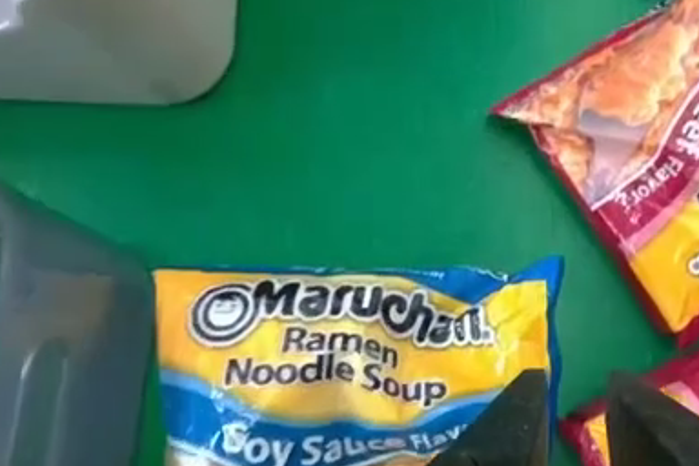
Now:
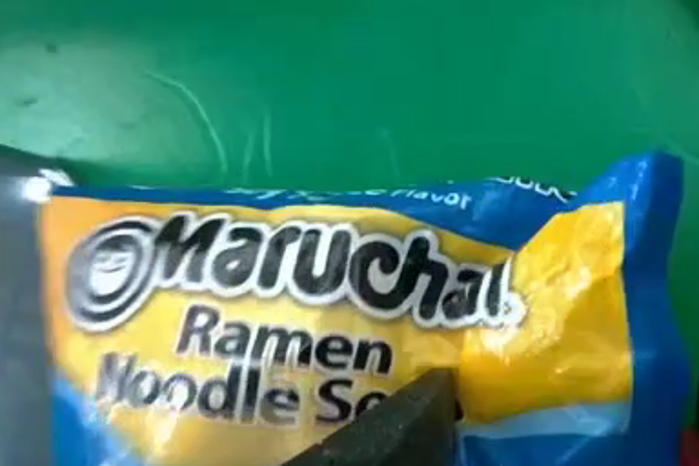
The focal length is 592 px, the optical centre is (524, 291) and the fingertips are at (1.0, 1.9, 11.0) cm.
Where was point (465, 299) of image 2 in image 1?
[442, 332]
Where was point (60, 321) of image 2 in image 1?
[190, 342]
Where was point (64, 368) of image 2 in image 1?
[195, 370]
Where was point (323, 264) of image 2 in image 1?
[367, 303]
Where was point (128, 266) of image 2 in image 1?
[239, 308]
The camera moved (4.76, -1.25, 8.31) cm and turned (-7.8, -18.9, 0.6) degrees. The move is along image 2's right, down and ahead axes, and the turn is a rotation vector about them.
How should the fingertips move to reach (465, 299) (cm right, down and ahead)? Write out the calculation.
Match in image 1: (442, 332)
Lens distortion: small
Without the rotation = (442, 332) rotated by (7.8, 18.9, -0.6) degrees = (640, 250)
Shift in x = 640 - 465 = 175 px
Pixels from centre = 640 - 524 = 116 px
Depth = (focal length × move right - pixels from centre × move ahead) / shift = (592 × 4.76 - 116 × 8.31) / 175 = (2817.92 - 963.96) / 175 = 1853.96 / 175 = 10.6 cm
Right of the camera = (x - centre x) × depth / focal length = (465 - 524) × 10.6 / 592 = -1.1 cm
Down from the camera = (y - centre y) × depth / focal length = (299 - 291) × 10.6 / 592 = 0.1 cm
Offset = (right, down, depth) - fingertips = (-1.1, 0.1, 10.6) - (1.0, 1.9, 11.0) = (-2.1, -1.8, -0.4) cm
Between the fingers? maybe
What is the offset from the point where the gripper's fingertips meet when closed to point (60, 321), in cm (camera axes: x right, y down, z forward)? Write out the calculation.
Match in image 1: (190, 342)
Lens distortion: small
Without the rotation = (190, 342) rotated by (7.8, 18.9, -0.6) degrees = (415, 261)
Shift in x = 415 - 60 = 355 px
Pixels from centre = 415 - 524 = -109 px
Depth = (focal length × move right - pixels from centre × move ahead) / shift = (592 × 4.76 - (-109) × 8.31) / 355 = (2817.92 - (-905.79)) / 355 = 3723.71 / 355 = 10.5 cm
Right of the camera = (x - centre x) × depth / focal length = (60 - 524) × 10.5 / 592 = -8.2 cm
Down from the camera = (y - centre y) × depth / focal length = (321 - 291) × 10.5 / 592 = 0.5 cm
Offset = (right, down, depth) - fingertips = (-8.2, 0.5, 10.5) - (1.0, 1.9, 11.0) = (-9.2, -1.4, -0.5) cm
Between the fingers? no
